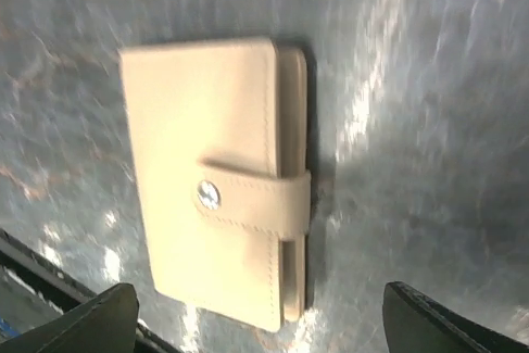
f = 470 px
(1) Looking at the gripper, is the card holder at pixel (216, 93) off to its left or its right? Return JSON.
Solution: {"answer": "left"}
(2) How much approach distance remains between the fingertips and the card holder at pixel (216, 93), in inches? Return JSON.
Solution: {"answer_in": 2.3}
